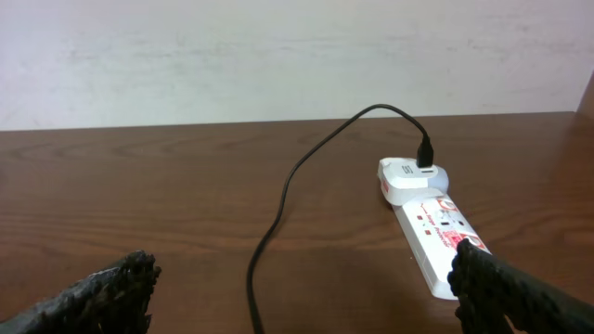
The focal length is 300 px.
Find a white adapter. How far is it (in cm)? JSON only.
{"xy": [433, 224], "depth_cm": 30.8}
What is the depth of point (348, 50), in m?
0.548
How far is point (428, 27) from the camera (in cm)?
52.9
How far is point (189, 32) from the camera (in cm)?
53.1
